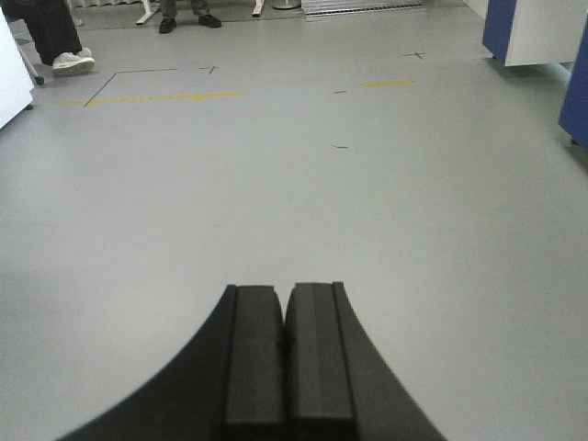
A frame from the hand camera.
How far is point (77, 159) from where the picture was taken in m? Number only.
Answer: 2.08
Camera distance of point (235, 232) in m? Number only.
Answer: 1.54
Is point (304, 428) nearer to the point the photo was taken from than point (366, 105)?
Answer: yes
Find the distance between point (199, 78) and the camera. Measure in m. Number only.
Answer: 2.82
